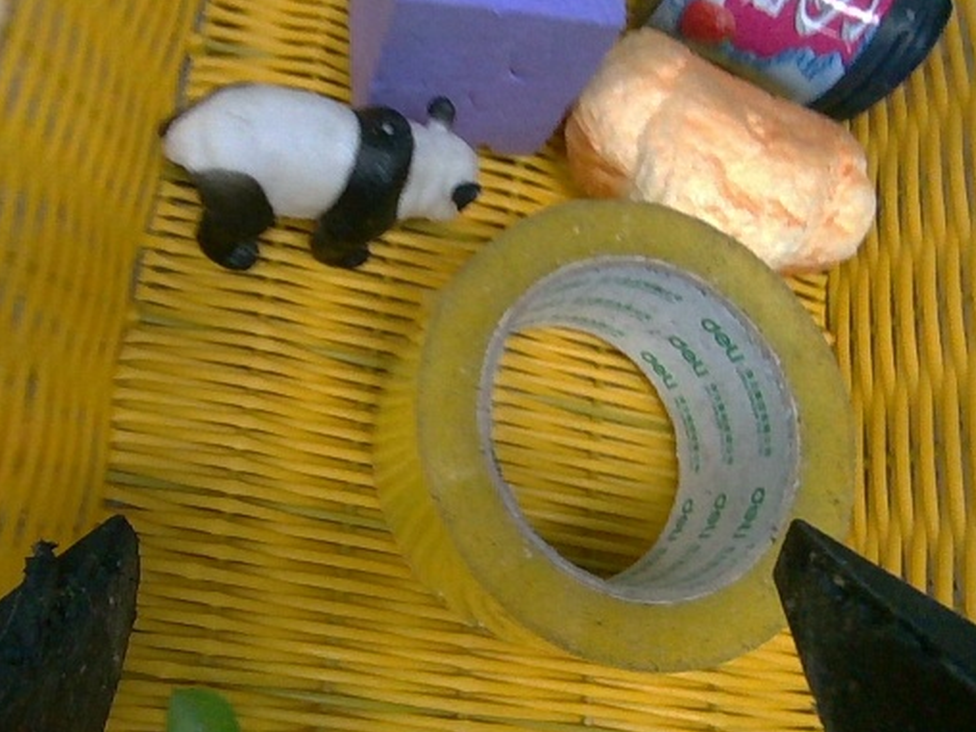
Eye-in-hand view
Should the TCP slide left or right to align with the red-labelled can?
Right
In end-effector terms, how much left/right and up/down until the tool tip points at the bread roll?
8 cm to the right, 2 cm up
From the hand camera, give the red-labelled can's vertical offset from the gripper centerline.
6 cm up
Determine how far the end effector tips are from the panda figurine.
11 cm
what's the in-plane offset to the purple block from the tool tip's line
1 cm to the right, 6 cm up
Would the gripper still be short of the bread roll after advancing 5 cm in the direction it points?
Yes
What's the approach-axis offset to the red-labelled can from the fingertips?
17 cm
